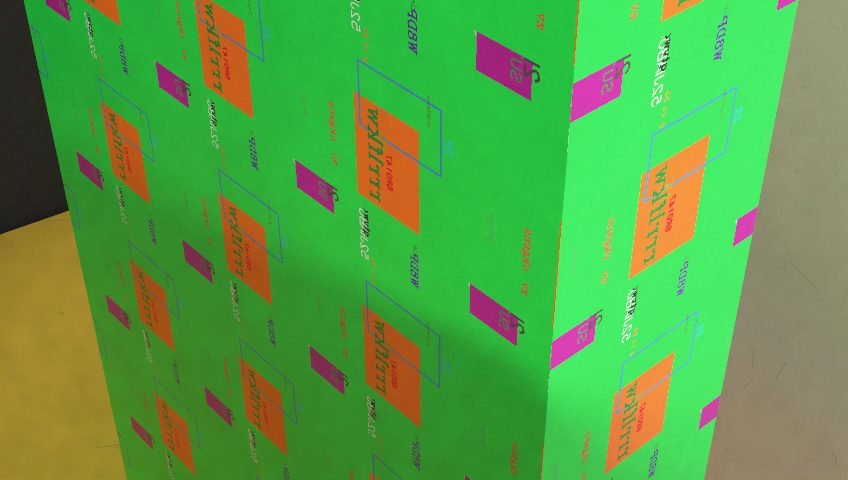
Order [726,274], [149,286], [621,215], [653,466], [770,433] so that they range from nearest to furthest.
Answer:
[621,215]
[726,274]
[653,466]
[149,286]
[770,433]

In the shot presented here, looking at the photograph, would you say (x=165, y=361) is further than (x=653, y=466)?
Yes

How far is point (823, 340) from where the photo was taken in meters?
0.558

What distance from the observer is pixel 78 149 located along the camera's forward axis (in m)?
0.357

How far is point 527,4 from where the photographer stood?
0.192 metres

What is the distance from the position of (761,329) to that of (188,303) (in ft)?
1.073

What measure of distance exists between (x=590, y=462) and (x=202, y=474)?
0.170 metres

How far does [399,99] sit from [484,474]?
0.264 ft

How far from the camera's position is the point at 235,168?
0.289 metres

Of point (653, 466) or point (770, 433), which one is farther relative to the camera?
point (770, 433)

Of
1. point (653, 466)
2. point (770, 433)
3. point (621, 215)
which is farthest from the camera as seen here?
point (770, 433)

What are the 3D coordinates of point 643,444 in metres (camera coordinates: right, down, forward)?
(0.045, 0.042, 0.271)

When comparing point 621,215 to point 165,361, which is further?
point 165,361

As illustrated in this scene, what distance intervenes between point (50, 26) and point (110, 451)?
0.208 m

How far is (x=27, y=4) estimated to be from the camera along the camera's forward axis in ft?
1.116

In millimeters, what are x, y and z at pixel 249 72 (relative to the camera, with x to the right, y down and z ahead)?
(-35, -34, 265)

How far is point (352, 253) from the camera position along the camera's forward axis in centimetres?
26.5

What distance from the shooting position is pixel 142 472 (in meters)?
0.440

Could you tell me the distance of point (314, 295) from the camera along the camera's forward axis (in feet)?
0.938

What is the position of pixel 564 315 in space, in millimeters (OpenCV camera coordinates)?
(24, 13, 223)

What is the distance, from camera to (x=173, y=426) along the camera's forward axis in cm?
39.6

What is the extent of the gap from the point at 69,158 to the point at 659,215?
0.195 meters

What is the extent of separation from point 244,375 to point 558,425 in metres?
0.118
